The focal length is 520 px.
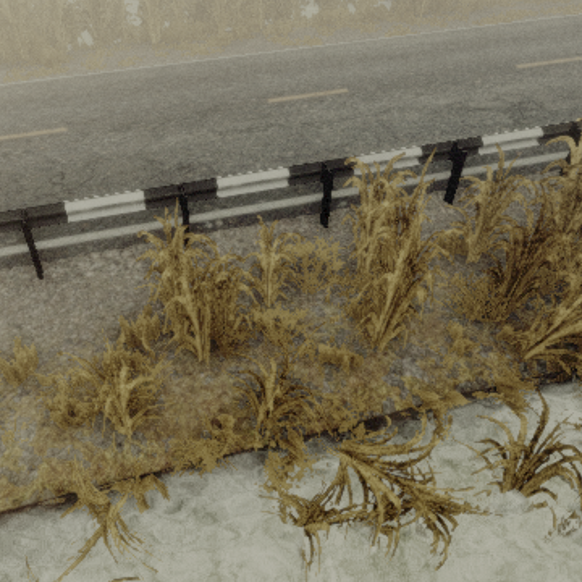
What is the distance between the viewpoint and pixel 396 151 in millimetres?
7659

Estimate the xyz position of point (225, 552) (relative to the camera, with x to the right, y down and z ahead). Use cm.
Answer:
(-64, 239, 483)

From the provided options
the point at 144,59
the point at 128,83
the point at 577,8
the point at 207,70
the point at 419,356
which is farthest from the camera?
the point at 577,8

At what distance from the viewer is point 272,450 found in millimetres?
5146

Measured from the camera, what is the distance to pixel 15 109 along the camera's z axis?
10020 mm

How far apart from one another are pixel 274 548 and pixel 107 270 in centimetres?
389

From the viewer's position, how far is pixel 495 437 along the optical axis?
5822 mm

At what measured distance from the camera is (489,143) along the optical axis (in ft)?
26.5

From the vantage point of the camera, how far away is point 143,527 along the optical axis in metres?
4.69

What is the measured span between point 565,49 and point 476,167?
6.87 meters

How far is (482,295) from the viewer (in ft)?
19.9

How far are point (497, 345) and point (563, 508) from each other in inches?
65.2

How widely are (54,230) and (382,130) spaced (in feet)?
19.9

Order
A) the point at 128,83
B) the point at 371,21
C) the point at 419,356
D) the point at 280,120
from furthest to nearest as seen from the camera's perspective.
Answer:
the point at 371,21 → the point at 128,83 → the point at 280,120 → the point at 419,356

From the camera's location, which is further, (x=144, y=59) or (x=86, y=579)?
(x=144, y=59)

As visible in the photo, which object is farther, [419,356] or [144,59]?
[144,59]

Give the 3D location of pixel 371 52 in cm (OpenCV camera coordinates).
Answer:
(191, -604, 1330)

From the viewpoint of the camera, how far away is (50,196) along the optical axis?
7551 mm

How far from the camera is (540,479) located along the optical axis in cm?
480

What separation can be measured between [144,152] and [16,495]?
604cm

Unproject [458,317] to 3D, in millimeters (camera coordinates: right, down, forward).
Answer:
(1868, 290, 6413)

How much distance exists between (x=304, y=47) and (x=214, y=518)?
1250 cm

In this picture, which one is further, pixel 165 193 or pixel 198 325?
pixel 165 193
